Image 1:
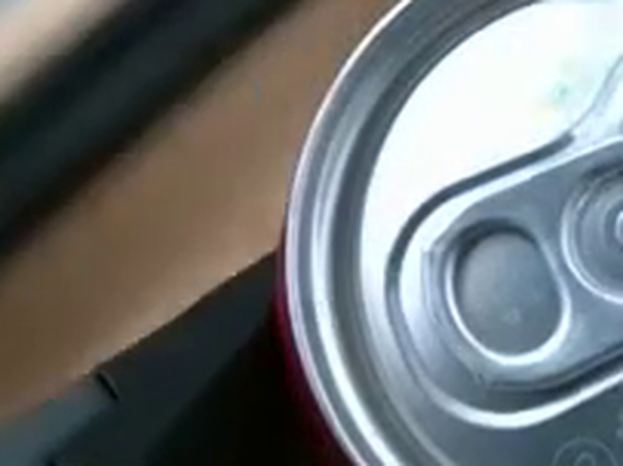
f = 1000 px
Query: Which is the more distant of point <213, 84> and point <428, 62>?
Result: point <213, 84>
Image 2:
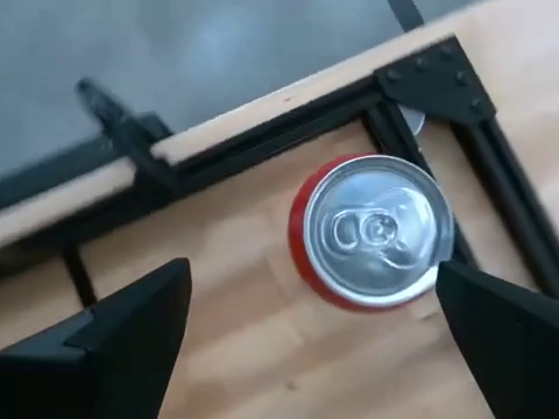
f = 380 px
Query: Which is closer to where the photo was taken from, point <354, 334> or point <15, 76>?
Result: point <354, 334>
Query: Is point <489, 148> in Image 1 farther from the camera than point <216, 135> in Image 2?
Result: no
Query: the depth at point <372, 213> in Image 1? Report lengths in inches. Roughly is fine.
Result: 3 inches
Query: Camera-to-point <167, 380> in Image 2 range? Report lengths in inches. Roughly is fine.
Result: 4 inches
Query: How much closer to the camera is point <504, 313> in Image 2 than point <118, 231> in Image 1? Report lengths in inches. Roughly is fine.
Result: 5 inches
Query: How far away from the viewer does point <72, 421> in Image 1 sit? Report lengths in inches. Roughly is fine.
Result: 3 inches
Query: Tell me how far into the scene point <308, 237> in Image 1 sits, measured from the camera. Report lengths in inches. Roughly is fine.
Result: 3 inches
